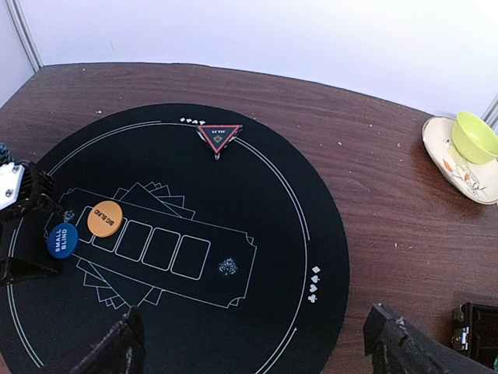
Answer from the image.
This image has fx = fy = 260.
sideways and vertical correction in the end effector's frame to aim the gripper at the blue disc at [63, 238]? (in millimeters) Aligning the claw with the blue disc at [63, 238] in the end effector's frame takes 237 mm to the left and 79 mm down.
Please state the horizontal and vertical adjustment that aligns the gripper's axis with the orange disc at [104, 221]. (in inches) Move 7.2 in to the left and 2.6 in down.
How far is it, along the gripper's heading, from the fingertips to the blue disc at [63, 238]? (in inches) About 6.0 in along the axis.
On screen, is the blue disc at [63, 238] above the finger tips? Yes.
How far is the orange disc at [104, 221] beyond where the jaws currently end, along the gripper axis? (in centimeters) Around 17.9 cm forward.
